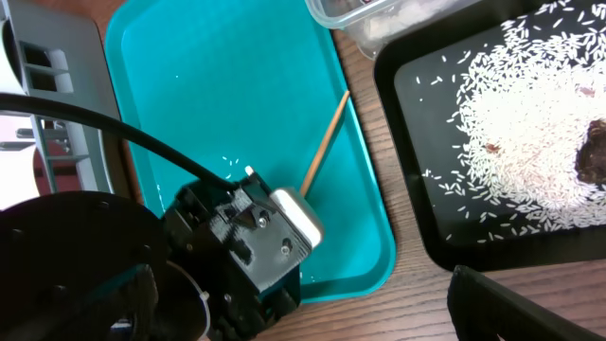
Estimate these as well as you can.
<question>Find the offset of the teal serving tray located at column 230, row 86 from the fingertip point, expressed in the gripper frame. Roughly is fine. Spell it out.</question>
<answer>left by eight centimetres; up by one centimetre; forward by twenty-nine centimetres</answer>
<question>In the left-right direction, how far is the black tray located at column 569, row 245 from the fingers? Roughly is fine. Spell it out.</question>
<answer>right by twenty centimetres</answer>
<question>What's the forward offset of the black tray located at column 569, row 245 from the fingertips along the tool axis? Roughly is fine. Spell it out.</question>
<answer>eleven centimetres</answer>
